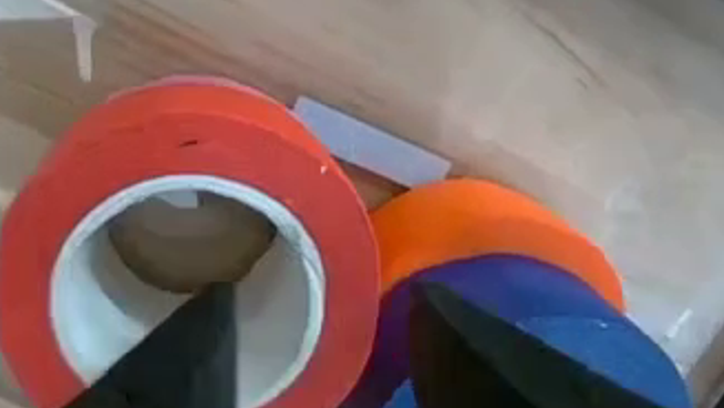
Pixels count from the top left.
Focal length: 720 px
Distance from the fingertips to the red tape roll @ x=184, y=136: 34 mm.
